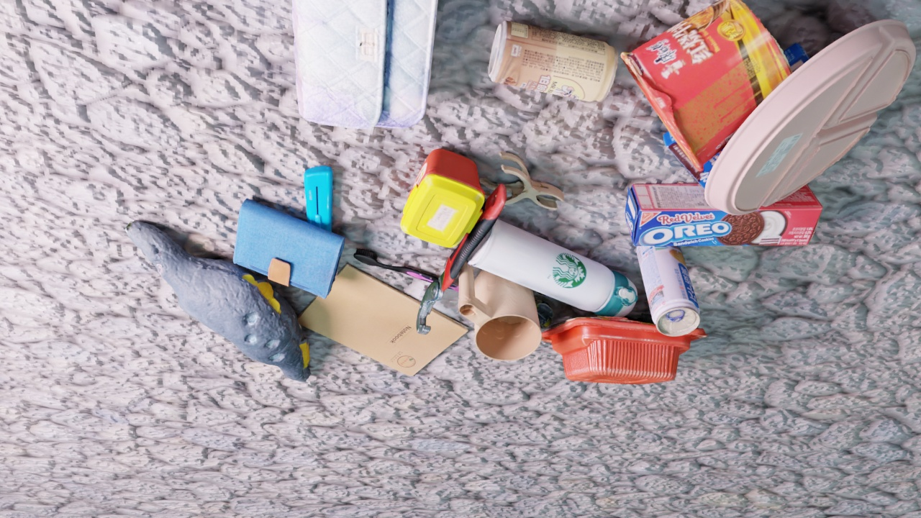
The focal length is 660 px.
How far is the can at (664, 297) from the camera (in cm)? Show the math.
Edges: (658, 247), (679, 336)
Physical span across the view: about 11.0 cm
Apparent span = sqrt((679 - 658)^2 + (336 - 247)^2) = 91 px
Distance = focal length * physical span / apparent span = 660 * 11.0 / 91 = 79.8 cm
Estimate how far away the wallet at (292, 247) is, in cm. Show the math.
Edges: (237, 229), (337, 268)
Physical span across the view: about 13.5 cm
Apparent span = sqrt((337 - 237)^2 + (268 - 229)^2) = 107 px
Distance = focal length * physical span / apparent span = 660 * 13.5 / 107 = 83.3 cm
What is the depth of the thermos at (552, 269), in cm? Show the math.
Edges: (483, 242), (636, 303)
Physical span across the view: about 20.8 cm
Apparent span = sqrt((636 - 483)^2 + (303 - 242)^2) = 165 px
Distance = focal length * physical span / apparent span = 660 * 20.8 / 165 = 83.2 cm
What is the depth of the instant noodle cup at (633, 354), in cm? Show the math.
Edges: (543, 331), (698, 339)
Physical span across the view: about 20.8 cm
Apparent span = sqrt((698 - 543)^2 + (339 - 331)^2) = 155 px
Distance = focal length * physical span / apparent span = 660 * 20.8 / 155 = 88.6 cm
